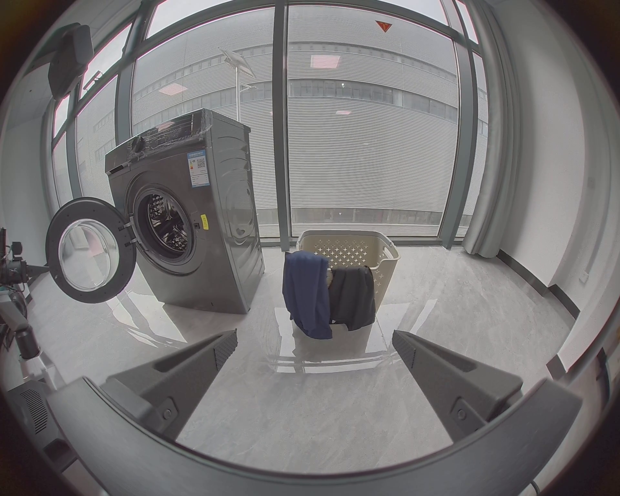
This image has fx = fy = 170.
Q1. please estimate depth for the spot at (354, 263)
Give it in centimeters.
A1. 82.8 centimeters

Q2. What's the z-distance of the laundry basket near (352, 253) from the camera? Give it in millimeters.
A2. 806 millimeters

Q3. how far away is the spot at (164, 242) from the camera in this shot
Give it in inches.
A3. 25.7 inches

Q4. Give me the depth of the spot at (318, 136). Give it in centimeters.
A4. 105.7 centimeters

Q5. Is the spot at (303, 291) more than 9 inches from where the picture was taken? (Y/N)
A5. Y

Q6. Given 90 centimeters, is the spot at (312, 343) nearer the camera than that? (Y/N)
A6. Y

